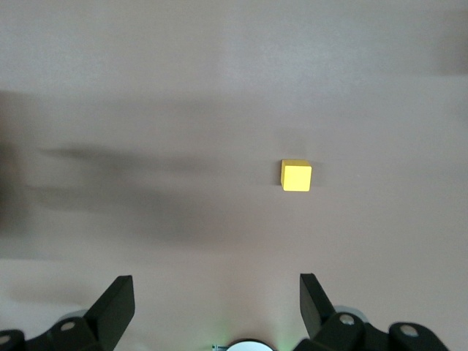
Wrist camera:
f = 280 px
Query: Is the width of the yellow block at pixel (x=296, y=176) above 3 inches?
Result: no
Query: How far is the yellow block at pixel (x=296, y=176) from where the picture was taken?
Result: about 53.1 centimeters
